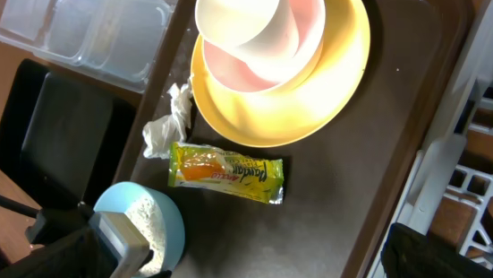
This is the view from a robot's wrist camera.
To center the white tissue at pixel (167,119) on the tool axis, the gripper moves 8.0 cm to the left and 4.0 cm down.
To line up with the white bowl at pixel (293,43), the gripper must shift right.
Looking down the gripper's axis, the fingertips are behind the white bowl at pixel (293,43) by 18.7 cm.
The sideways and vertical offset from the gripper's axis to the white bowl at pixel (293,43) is 4.8 cm to the right and 4.7 cm up.
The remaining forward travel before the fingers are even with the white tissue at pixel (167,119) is 24.1 cm.
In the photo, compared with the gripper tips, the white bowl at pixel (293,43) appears higher.
